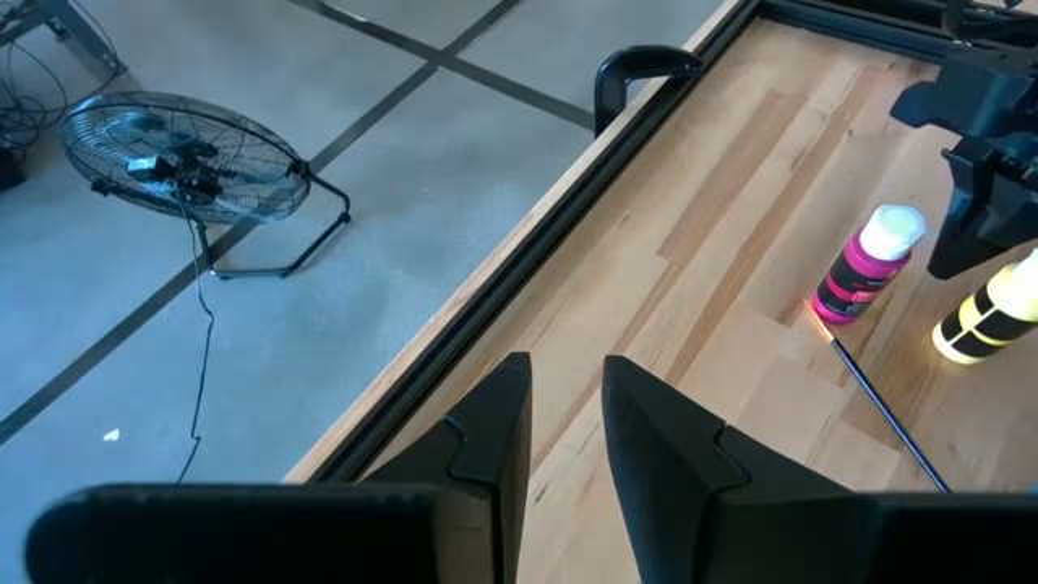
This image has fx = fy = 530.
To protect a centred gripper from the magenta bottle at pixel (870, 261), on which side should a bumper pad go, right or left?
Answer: Right.
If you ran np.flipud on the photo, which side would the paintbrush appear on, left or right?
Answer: Right.
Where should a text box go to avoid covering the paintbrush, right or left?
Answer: Left.
